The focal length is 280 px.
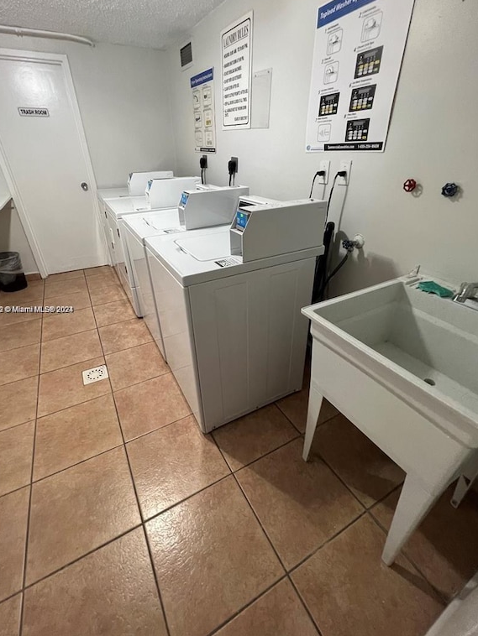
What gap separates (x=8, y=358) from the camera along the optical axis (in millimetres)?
2055

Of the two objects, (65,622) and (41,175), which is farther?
(41,175)

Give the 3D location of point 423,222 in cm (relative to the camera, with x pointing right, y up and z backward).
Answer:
(78, 41, -118)

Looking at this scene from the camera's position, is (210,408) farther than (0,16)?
No

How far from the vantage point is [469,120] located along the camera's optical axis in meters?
0.97

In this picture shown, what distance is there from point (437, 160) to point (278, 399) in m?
1.38

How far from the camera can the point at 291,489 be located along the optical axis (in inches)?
50.7

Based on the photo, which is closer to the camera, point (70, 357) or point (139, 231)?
point (139, 231)

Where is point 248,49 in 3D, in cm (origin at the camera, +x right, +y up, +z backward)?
(6, 172, -174)

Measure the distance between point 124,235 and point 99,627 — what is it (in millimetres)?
1974

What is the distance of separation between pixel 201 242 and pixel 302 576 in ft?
4.71

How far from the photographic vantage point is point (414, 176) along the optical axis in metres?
1.16

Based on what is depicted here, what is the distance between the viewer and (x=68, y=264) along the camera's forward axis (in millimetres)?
3398

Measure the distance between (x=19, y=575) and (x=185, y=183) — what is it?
240 cm

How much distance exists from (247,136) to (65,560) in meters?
2.53

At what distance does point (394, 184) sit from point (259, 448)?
4.64ft

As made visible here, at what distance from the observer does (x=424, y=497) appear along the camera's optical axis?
805mm

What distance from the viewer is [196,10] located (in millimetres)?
1962

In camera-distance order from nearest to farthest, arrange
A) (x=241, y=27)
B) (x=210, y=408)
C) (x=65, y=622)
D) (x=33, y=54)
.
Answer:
(x=65, y=622), (x=210, y=408), (x=241, y=27), (x=33, y=54)

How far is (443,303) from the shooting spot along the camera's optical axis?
3.53 feet

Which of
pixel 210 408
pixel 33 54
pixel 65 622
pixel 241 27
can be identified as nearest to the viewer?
pixel 65 622

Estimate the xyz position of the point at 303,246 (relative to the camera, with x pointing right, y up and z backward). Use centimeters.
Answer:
(30, 34, -129)

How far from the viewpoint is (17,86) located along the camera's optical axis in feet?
8.14
